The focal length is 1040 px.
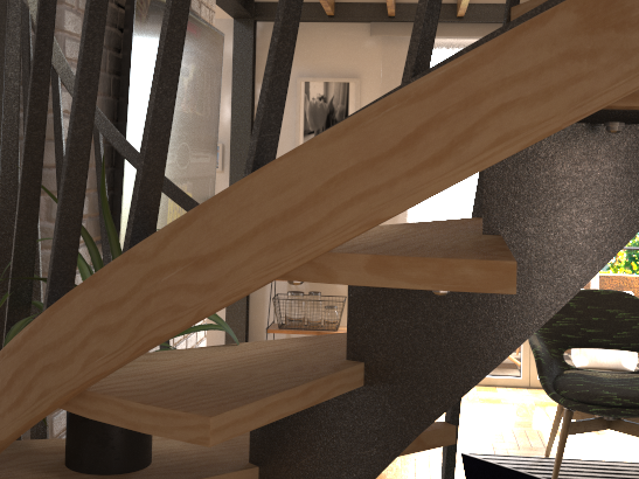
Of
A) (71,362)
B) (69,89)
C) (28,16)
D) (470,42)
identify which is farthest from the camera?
(470,42)

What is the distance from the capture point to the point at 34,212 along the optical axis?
5.98 feet

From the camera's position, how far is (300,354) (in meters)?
1.86

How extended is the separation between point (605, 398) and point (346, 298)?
7.62ft

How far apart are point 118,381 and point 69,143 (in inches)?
14.9

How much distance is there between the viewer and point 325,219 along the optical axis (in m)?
1.29

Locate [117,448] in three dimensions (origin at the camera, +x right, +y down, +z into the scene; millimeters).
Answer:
(-361, 369, 1891)

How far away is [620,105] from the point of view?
1.24 metres

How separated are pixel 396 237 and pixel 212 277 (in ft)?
1.16

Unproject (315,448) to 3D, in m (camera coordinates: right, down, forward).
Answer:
(-0.01, 0.36, 1.87)

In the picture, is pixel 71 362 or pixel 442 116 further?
pixel 71 362

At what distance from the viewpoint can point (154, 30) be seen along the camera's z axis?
3.25 meters

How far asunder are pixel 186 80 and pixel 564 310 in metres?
2.54

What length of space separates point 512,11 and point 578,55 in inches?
40.9

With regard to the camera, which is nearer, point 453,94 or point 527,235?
point 453,94

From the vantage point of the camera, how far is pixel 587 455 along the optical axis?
5.41 m

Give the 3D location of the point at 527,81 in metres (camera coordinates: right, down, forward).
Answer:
(0.25, -0.19, 1.22)

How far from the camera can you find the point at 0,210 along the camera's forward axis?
1994mm

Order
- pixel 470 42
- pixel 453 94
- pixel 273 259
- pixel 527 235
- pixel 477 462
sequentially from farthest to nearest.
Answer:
pixel 470 42, pixel 477 462, pixel 527 235, pixel 273 259, pixel 453 94

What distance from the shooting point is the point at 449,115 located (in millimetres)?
1238

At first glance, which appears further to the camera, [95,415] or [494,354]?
[494,354]

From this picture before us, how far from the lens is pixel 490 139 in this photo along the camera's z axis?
1.23 meters

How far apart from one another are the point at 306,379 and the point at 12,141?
0.76 m
